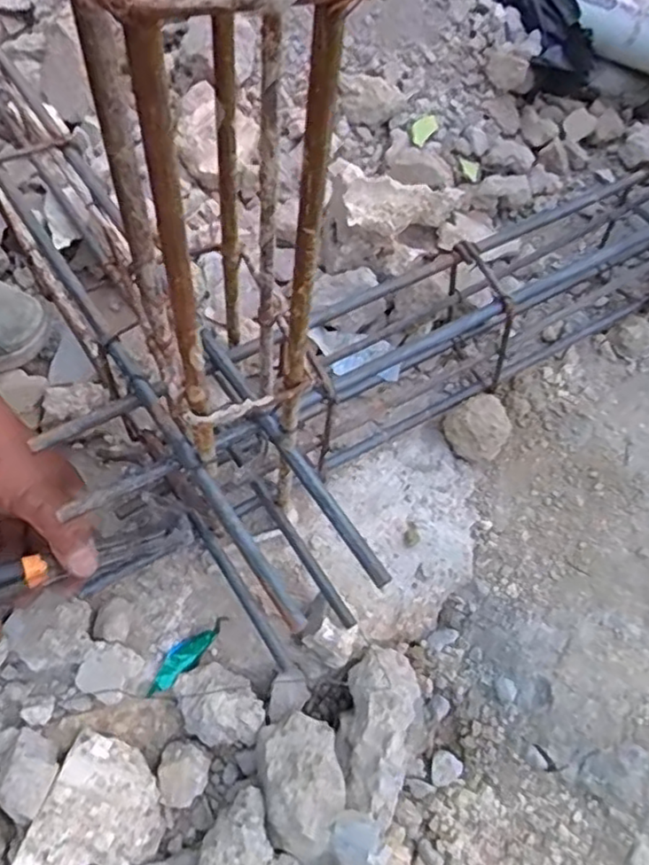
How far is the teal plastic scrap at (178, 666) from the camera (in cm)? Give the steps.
Edge pixels: (147, 694), (218, 632)
Real size ≈ 6.7 cm
Size in the image = √((218 − 147)² + (694 − 632)²) = 94 px
Focal length ≈ 650 px
Depth = focal length × real size ÷ size in the image = 650 × 6.7 ÷ 94 = 46.3 cm
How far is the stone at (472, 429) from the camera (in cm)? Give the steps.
Edge pixels: (449, 446), (506, 412)
Real size ≈ 5.6 cm
Size in the image = √((506 − 449)² + (446 − 412)²) = 66 px
Depth = focal length × real size ÷ size in the image = 650 × 5.6 ÷ 66 = 55.2 cm
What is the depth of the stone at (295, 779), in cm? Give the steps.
Edge pixels: (295, 712), (322, 861)
Real size ≈ 9.5 cm
Size in the image = √((322 − 295)² + (861 − 712)²) = 151 px
Depth = focal length × real size ÷ size in the image = 650 × 9.5 ÷ 151 = 40.9 cm
